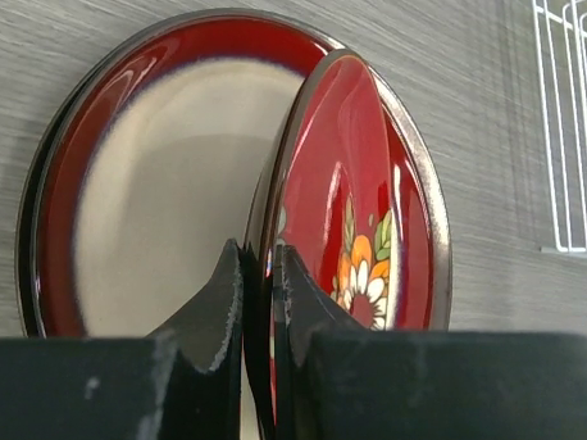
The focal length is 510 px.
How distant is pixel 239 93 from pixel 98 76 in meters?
0.07

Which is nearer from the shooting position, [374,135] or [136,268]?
[136,268]

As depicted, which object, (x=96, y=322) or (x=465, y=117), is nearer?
(x=96, y=322)

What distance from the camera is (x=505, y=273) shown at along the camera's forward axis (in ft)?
1.21

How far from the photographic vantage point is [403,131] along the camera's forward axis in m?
0.27

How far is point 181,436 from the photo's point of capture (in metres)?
0.04

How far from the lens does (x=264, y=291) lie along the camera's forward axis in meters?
0.13

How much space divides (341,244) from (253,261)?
0.09 meters

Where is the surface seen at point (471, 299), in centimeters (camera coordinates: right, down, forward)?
(11.8, 5.3, 34.2)

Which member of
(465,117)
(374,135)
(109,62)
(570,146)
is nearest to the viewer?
(109,62)

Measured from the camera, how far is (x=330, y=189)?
0.20 meters

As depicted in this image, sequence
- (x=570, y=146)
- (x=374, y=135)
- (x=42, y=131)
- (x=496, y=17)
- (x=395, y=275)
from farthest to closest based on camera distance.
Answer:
(x=570, y=146)
(x=496, y=17)
(x=395, y=275)
(x=374, y=135)
(x=42, y=131)

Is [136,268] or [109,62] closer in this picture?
[109,62]

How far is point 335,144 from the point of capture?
20.3 centimetres

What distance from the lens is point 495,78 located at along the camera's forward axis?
0.39m

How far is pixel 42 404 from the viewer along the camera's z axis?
3.2 cm

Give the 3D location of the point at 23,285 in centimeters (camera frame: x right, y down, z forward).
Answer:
(-8.8, 2.1, 16.1)

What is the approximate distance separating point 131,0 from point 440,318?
21.8cm

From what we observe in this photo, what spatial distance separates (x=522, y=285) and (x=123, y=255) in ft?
0.99

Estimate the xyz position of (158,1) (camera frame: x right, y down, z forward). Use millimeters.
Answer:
(-64, -104, 231)

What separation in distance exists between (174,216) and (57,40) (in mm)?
88

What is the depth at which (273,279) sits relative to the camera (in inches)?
4.61

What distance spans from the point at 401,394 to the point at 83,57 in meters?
0.22
